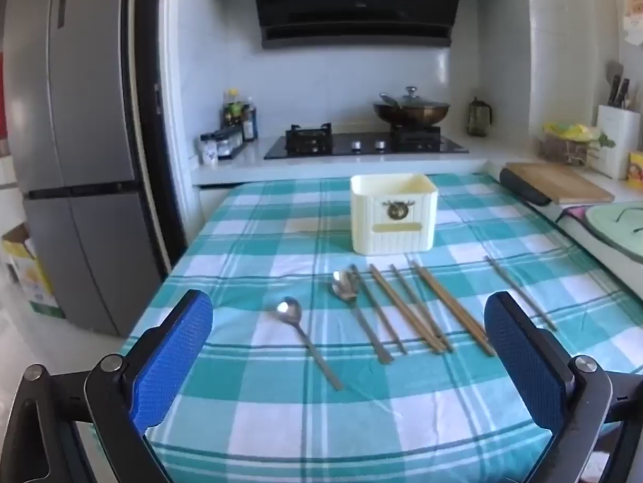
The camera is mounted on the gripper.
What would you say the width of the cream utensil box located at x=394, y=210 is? 161 mm
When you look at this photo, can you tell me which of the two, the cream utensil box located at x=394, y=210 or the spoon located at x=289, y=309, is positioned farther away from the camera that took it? the cream utensil box
